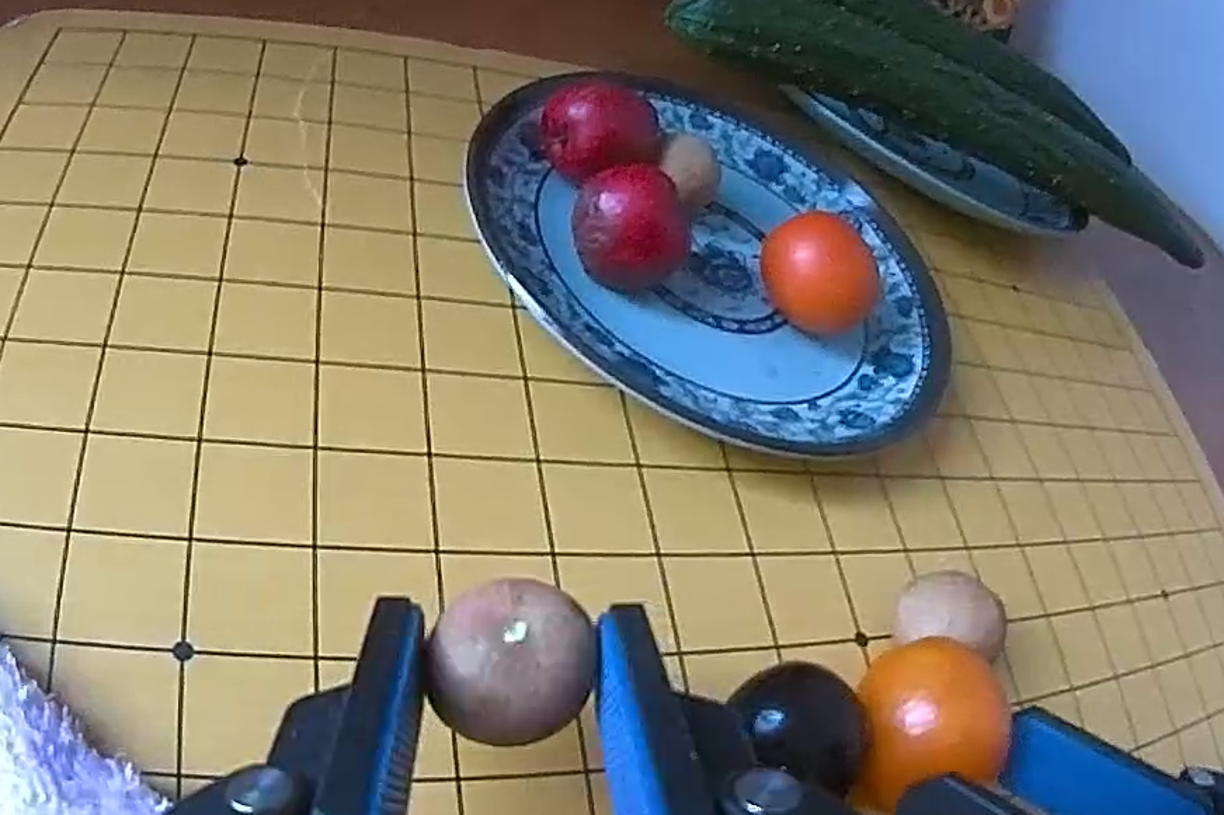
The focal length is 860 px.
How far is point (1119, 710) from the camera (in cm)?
18.2
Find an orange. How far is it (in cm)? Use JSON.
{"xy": [820, 279], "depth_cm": 21.0}
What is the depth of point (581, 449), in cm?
18.9
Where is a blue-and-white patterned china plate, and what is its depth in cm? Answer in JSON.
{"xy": [703, 349], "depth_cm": 21.3}
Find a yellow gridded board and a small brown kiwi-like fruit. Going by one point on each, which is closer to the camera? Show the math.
Yellow gridded board: at (181, 362), depth ≈ 17.4 cm
Small brown kiwi-like fruit: at (508, 647), depth ≈ 11.0 cm
Depths: 11.0 < 17.4
Closer to the camera: small brown kiwi-like fruit
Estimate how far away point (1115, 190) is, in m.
0.284
